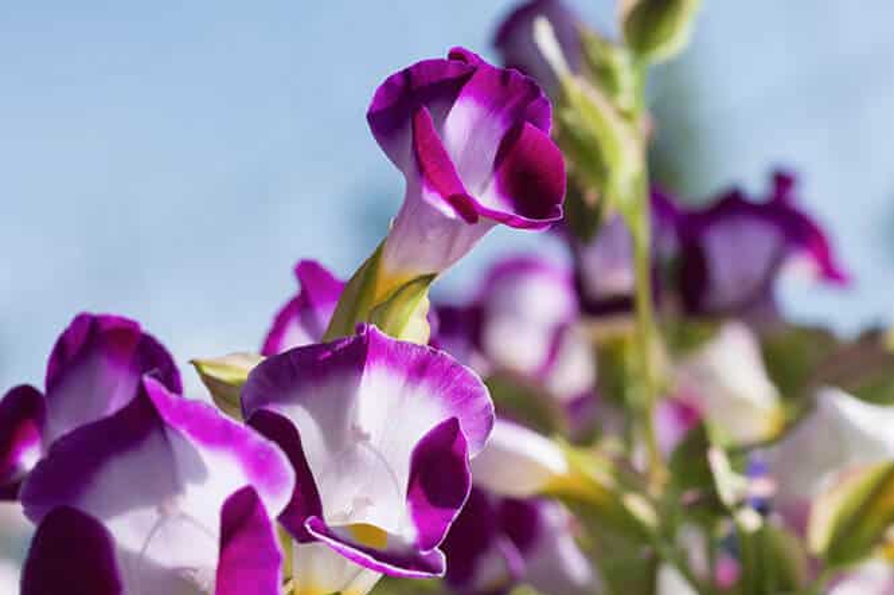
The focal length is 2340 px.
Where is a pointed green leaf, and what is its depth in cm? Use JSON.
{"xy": [356, 298], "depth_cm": 22.9}
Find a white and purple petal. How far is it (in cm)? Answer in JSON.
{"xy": [374, 443], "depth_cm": 21.9}
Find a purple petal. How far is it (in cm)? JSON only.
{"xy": [246, 579], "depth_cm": 20.4}
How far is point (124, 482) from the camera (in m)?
0.21
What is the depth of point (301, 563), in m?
0.22
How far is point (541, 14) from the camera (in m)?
0.34
